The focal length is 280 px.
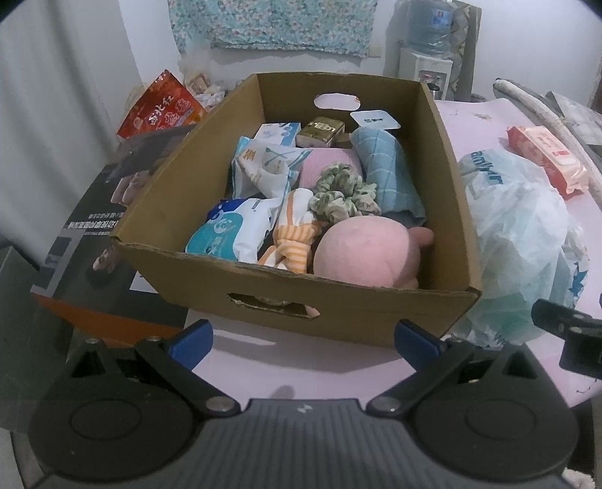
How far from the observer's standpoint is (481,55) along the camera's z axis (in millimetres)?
1380

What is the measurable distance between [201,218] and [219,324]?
132mm

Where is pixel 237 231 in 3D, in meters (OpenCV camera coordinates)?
(-0.067, -0.022, 0.274)

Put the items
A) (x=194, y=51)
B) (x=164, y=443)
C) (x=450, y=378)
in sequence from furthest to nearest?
(x=194, y=51), (x=450, y=378), (x=164, y=443)

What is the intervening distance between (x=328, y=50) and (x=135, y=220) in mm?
1911

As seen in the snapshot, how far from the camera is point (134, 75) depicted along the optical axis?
39.91 inches

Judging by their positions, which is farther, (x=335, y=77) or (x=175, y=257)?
(x=335, y=77)

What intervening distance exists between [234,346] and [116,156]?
67.4cm

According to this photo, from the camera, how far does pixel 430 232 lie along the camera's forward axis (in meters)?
0.25

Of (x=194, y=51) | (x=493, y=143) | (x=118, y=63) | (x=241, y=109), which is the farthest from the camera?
(x=194, y=51)

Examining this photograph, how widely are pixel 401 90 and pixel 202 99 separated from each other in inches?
61.74

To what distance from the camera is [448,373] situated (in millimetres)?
66

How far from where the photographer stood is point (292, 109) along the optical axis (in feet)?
1.49

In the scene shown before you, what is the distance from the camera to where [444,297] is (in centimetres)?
15.5

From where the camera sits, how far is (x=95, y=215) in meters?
0.47

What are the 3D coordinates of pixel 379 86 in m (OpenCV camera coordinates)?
(0.120, -0.272, 0.387)

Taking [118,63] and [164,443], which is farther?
[118,63]

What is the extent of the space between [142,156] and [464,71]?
81.99 inches

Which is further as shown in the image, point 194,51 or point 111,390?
point 194,51

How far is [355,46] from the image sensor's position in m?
1.51

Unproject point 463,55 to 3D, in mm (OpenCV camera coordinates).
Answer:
(1129, -1412, 1379)

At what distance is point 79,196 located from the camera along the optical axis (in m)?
1.05

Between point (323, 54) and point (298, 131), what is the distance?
1.63 m
